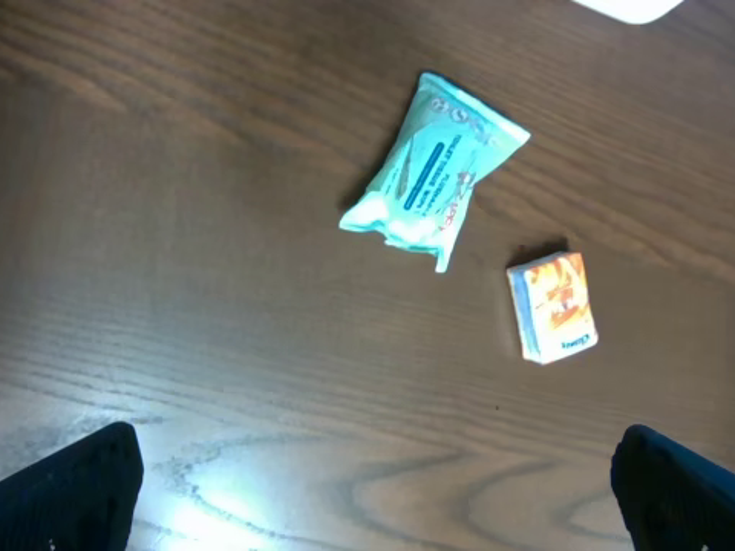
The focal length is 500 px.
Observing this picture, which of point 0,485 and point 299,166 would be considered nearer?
point 0,485

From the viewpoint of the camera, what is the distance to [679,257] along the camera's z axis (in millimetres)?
434

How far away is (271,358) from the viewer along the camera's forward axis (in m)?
0.334

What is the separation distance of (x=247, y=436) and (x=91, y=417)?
0.313ft

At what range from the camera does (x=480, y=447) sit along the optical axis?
383mm

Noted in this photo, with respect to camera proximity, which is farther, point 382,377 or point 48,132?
point 382,377

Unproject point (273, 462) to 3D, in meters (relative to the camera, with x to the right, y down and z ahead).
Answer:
(-0.064, 0.127, 0.337)

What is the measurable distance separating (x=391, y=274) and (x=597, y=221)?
0.186 meters

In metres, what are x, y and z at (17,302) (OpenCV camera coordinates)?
(-0.204, 0.016, 0.290)

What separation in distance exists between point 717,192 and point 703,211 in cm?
2.5

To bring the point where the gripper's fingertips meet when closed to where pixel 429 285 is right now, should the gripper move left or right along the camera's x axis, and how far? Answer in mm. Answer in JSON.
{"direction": "right", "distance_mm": 45}

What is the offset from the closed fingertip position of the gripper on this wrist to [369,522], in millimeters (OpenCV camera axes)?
(1, 146, 264)

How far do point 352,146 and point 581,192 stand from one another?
0.635ft

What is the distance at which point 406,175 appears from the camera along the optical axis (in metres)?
0.315

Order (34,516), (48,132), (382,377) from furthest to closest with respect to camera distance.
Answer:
1. (382,377)
2. (48,132)
3. (34,516)

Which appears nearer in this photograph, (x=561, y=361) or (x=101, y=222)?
(x=101, y=222)

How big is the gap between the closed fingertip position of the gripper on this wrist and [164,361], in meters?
0.255

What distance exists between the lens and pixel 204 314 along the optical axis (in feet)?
1.051

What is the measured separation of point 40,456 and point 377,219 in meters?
0.249

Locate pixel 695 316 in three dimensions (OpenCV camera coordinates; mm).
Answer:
(298, 37, 443)

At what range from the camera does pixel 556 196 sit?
0.394 metres

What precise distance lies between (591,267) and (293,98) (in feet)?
0.887

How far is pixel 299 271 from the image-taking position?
0.337 meters

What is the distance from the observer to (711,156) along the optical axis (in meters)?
0.441

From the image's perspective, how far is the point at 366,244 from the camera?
0.350 metres

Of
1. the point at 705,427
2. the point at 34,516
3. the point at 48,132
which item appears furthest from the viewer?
the point at 705,427

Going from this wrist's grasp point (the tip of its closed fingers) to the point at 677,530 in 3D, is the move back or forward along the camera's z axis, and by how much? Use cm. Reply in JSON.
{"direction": "back", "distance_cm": 1.8}
